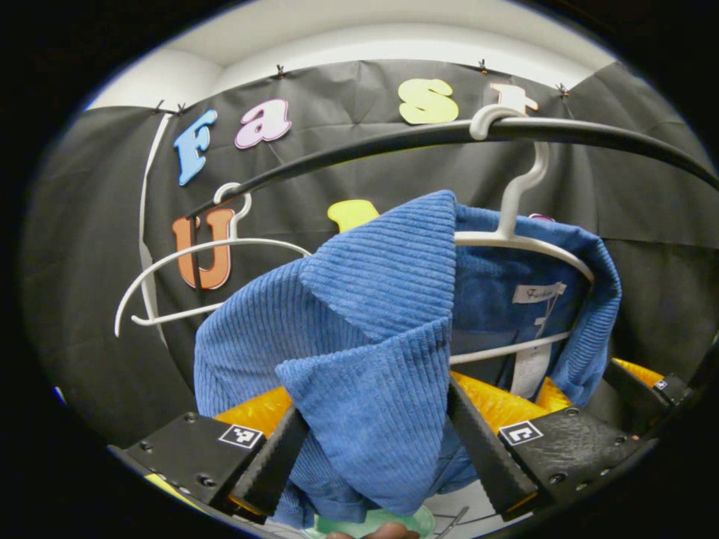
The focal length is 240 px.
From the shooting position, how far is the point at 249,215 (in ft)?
2.137

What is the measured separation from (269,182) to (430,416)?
26.2 centimetres

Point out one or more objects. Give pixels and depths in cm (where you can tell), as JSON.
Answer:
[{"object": "blue corduroy jacket", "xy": [368, 314], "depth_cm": 9.5}, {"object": "empty white hanger", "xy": [234, 241]}, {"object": "black rail", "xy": [368, 146], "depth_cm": 14.9}]

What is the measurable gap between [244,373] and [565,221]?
2.717ft

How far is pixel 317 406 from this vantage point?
3.70 inches

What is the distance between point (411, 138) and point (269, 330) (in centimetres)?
15.6

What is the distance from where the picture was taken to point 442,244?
0.337 feet

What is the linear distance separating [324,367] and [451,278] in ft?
0.228

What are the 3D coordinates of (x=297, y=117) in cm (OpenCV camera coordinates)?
(-20.4, -53.5, 58.6)

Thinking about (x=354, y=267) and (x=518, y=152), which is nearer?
(x=354, y=267)

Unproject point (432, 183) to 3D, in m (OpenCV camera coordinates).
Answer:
(0.188, -0.261, 0.573)

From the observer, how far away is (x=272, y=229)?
0.653m

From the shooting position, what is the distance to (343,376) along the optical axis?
0.310 feet

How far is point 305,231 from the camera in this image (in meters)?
0.643

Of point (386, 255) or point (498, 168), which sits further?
point (498, 168)

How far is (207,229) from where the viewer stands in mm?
656

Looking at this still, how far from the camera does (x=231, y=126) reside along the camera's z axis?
1.965 ft

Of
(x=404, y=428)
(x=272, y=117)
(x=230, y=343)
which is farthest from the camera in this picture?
(x=272, y=117)
